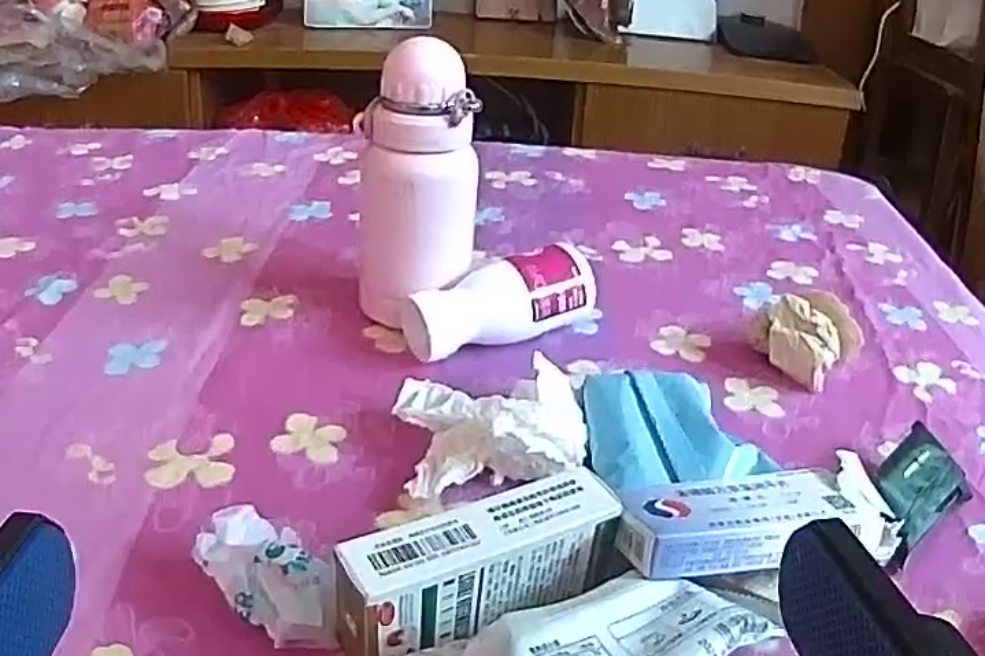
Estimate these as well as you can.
Give me the width of the white bottle at (x=503, y=300), please.
4.8 cm
Need the farther of the white bottle at (x=503, y=300) and the tissue at (x=259, y=566) from the camera.
the white bottle
Guess the length of the white bottle at (x=503, y=300).
11.6 cm
